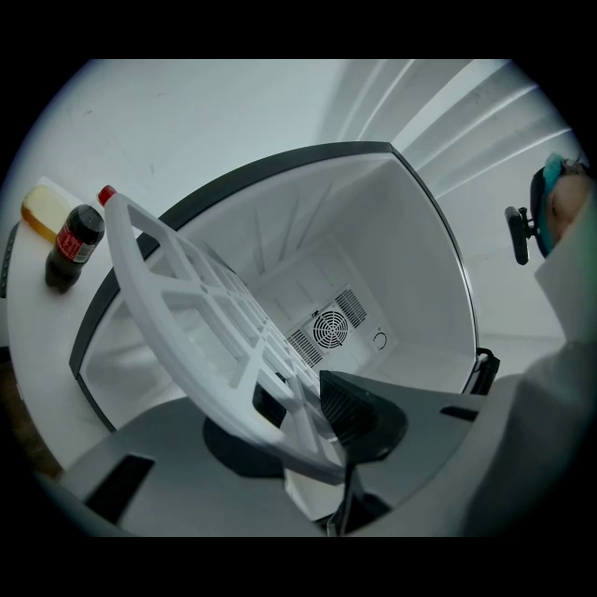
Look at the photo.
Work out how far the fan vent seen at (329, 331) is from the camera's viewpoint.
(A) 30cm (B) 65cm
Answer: (A) 30cm
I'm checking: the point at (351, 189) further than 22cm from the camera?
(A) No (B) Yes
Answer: (A) No
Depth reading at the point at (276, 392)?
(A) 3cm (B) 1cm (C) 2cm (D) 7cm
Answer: (D) 7cm
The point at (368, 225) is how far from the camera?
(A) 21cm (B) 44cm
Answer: (A) 21cm
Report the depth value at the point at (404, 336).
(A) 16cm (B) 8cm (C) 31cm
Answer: (C) 31cm
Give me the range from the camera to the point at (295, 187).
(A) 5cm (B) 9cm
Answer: (B) 9cm
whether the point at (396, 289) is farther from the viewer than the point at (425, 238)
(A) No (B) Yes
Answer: (B) Yes
